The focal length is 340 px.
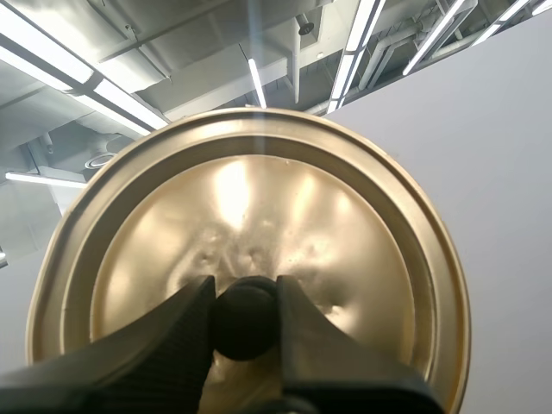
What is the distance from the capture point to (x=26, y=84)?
2051 millimetres

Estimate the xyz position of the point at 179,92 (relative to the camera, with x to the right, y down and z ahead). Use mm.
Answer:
(-912, -1011, 2978)

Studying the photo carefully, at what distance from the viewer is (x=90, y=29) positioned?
76.73 inches

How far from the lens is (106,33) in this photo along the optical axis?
2.01 metres

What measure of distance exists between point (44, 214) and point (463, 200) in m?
3.40

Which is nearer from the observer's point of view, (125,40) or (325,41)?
(125,40)

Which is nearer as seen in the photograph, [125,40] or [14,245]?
[125,40]

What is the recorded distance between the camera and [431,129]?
386mm

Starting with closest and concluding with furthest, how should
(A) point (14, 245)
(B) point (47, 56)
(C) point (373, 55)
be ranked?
1. (B) point (47, 56)
2. (A) point (14, 245)
3. (C) point (373, 55)

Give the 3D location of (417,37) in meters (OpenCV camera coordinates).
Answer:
(1.366, -1.710, 3.368)

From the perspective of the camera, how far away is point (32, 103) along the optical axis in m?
2.21

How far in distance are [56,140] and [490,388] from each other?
356.7 centimetres

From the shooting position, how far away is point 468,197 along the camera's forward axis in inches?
14.54

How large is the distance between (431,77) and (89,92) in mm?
1432

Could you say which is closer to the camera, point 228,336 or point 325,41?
point 228,336

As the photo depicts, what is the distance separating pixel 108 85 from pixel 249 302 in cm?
159.4

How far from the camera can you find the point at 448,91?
386 millimetres

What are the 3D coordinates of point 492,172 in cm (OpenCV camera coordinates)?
(23.4, -3.7, 36.9)

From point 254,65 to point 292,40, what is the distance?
387 mm

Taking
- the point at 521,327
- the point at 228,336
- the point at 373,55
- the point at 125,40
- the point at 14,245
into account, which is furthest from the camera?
the point at 373,55

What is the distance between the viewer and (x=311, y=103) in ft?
12.74

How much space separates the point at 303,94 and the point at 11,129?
2.75 metres

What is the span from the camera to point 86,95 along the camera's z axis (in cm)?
138.9
